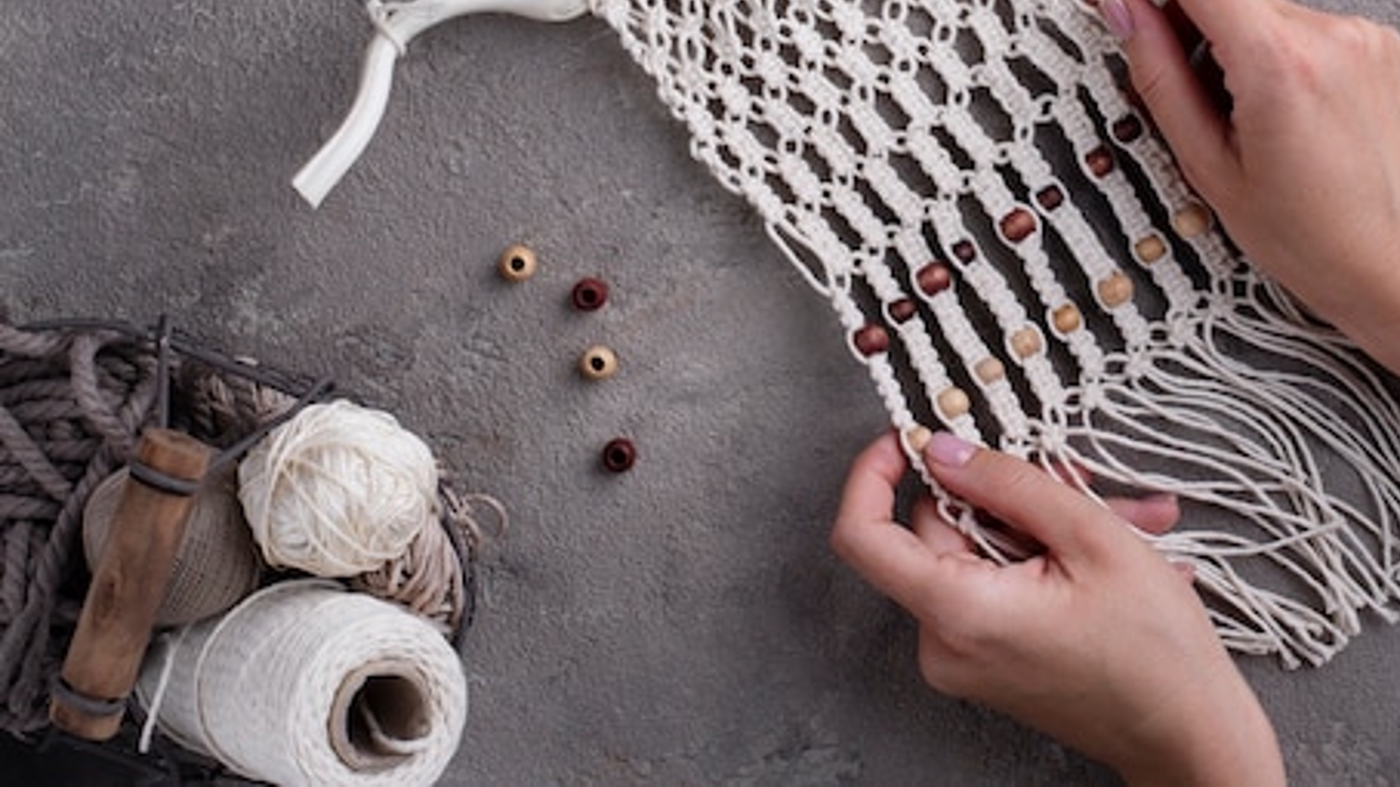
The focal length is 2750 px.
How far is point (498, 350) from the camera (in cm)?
82.5
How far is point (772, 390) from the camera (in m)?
0.831
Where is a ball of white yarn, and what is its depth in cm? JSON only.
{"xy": [337, 489], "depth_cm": 73.7}
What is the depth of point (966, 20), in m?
0.821
